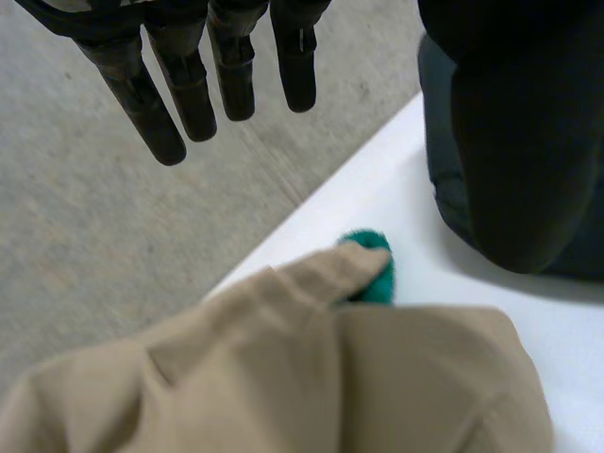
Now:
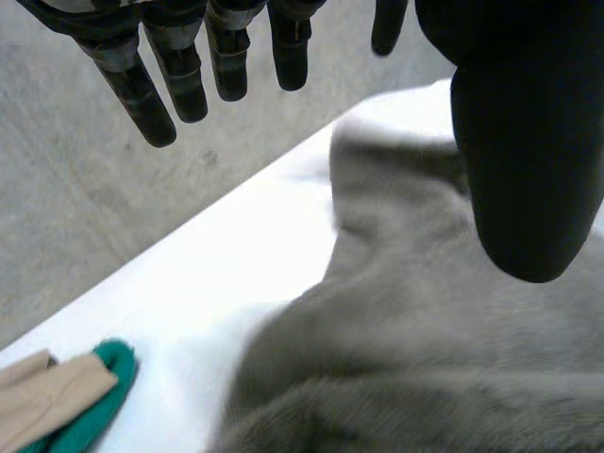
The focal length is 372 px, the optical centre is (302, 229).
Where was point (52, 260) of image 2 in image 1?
[237, 205]
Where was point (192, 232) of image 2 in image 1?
[362, 162]
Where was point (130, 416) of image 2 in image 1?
[413, 290]
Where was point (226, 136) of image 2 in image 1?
[375, 65]
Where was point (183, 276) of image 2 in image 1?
[383, 188]
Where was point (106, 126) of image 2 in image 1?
[267, 67]
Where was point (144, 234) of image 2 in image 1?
[312, 175]
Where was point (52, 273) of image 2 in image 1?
[238, 218]
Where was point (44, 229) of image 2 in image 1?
[228, 175]
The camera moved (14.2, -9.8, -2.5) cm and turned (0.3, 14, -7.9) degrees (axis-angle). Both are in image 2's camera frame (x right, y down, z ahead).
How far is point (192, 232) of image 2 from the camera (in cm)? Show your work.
In image 1: (362, 162)
Lens distortion: small
With the camera's turn undone = (362, 162) rotated by (-0.3, -14, 7.9) degrees = (279, 167)
Disparity in x = 279 − 192 = 87 px
Pixels from centre = 279 − 302 = -23 px
Depth = (focal length × move right − pixels from centre × move ahead) / disparity = (372 × 14.2 − (-23) × (-2.5)) / 87 = (5282.4 − 57.5) / 87 = 5224.9 / 87 = 60.1 cm
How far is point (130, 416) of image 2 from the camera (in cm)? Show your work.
In image 1: (413, 290)
Lens distortion: small
With the camera's turn undone = (413, 290) rotated by (-0.3, -14, 7.9) degrees = (310, 298)
Disparity in x = 310 − 130 = 180 px
Pixels from centre = 310 − 302 = 8 px
Depth = (focal length × move right − pixels from centre × move ahead) / disparity = (372 × 14.2 − 8 × (-2.5)) / 180 = (5282.4 − (-20)) / 180 = 5302.4 / 180 = 29.5 cm
